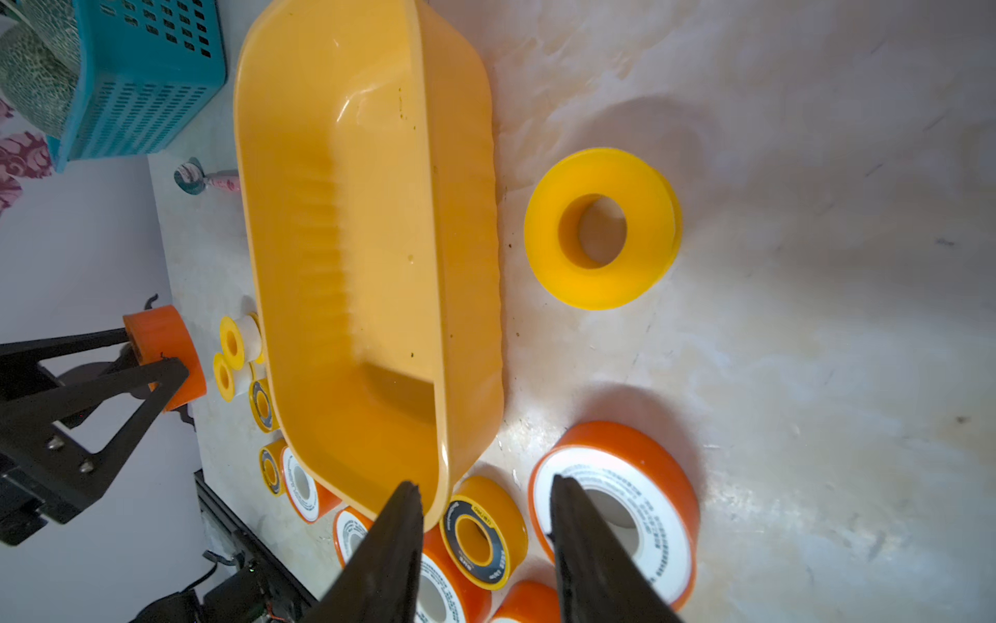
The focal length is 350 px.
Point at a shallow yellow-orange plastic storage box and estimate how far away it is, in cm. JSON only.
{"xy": [364, 94], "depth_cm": 23.2}
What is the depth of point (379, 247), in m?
0.25
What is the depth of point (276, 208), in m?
0.24
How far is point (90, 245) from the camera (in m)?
0.55
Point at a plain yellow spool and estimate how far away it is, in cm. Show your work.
Position in the image: (596, 174)
Edges: (546, 174), (654, 283)
Apparent size = sqrt((654 - 546)^2 + (283 - 174)^2) = 153 px
True size: about 5.8 cm
Distance = focal length * true size / apparent size = 350 * 5.8 / 153 = 13.3 cm
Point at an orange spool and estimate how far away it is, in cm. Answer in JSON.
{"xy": [157, 329], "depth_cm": 24.0}
